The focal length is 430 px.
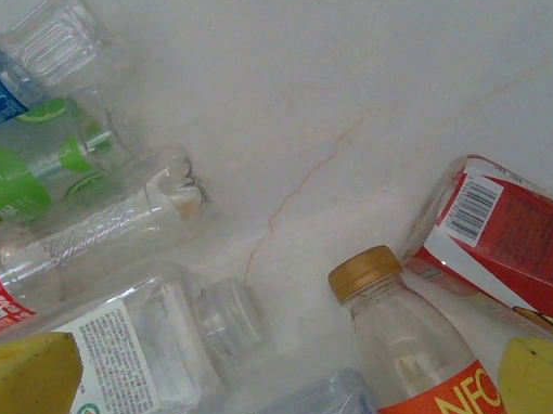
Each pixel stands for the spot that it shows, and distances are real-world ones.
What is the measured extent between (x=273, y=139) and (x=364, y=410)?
17.8 centimetres

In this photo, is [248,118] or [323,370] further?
[248,118]

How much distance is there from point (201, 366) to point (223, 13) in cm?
25.9

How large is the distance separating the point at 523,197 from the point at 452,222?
3.7cm

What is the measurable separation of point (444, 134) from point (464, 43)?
0.245 ft

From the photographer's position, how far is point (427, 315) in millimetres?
223

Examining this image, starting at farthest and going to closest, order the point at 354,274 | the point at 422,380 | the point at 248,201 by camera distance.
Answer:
1. the point at 248,201
2. the point at 354,274
3. the point at 422,380

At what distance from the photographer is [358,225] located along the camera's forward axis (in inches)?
10.86

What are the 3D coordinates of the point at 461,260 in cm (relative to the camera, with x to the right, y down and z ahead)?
(9.0, 2.6, 20.5)

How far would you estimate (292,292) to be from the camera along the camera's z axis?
269 millimetres

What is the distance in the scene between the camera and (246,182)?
0.955 ft

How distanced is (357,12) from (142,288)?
0.249 metres

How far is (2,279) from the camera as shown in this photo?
23.1 centimetres

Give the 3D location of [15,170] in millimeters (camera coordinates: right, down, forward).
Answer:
(-151, -21, 247)

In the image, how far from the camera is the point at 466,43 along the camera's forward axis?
303 mm

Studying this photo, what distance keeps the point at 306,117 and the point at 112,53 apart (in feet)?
0.447

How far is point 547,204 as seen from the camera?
20.5 centimetres

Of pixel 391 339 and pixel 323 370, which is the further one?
pixel 323 370

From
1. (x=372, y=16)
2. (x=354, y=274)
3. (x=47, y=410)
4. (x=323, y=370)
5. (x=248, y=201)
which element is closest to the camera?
(x=47, y=410)

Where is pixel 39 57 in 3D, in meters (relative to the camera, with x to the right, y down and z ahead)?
(-0.147, -0.093, 0.265)

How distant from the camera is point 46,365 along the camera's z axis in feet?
0.275

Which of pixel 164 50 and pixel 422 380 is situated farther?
pixel 164 50

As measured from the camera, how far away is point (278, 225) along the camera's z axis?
281mm
